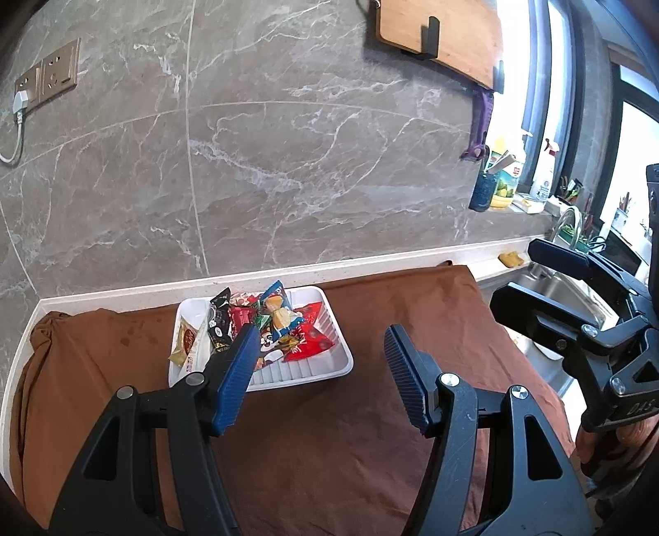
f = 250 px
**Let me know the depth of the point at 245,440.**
27 cm

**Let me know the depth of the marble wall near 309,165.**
38 cm

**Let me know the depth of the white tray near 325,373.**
37 cm

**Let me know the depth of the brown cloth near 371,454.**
26 cm

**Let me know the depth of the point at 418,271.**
58 cm

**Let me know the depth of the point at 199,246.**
39 cm

